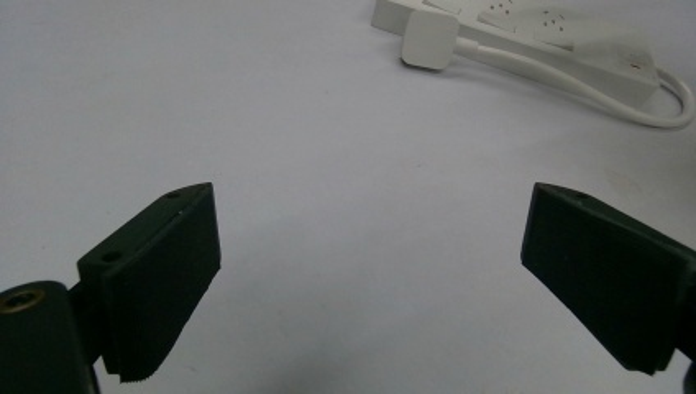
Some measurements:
<question>I'm trying to figure out if the surface at x=401, y=222 or the plug near x=427, y=36 is closer to the camera. Which?</question>
<answer>The surface at x=401, y=222, by the look of it.</answer>
<question>the depth at the strip near x=576, y=43?</question>
<answer>27.1 centimetres or so.</answer>
<question>I want to know how far the surface at x=53, y=63 is from the camera.</question>
<answer>Around 21.3 centimetres.</answer>
<question>what depth is the surface at x=417, y=345 at</question>
<answer>It's about 14.3 centimetres away.</answer>
